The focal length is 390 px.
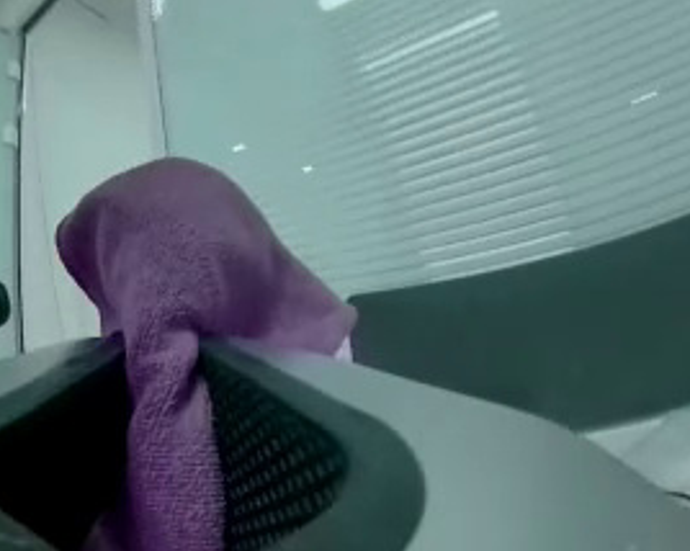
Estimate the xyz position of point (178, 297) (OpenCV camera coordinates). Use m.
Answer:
(-0.043, 0.008, 0.101)

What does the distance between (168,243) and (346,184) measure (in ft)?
2.03

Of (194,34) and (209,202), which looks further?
(194,34)

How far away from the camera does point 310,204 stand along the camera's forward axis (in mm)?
728

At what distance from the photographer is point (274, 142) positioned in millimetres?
738

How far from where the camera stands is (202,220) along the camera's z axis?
112 mm

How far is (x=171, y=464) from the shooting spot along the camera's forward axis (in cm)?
9.7

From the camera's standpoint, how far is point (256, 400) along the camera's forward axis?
8.9 cm

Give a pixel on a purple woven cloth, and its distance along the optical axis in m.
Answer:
(168, 279), 0.101 m

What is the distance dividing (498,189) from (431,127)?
0.14 m

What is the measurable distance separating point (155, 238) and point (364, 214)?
23.81 inches

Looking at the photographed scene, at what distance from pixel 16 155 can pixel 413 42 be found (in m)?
1.60

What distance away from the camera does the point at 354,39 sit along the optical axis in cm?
66.2

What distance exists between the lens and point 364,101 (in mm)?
674

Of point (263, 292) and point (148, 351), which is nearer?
point (148, 351)

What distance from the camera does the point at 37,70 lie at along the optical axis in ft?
3.89

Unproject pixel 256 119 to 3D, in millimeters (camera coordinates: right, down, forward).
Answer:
(-165, -311, 746)

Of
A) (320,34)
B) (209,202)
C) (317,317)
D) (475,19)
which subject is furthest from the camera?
(320,34)
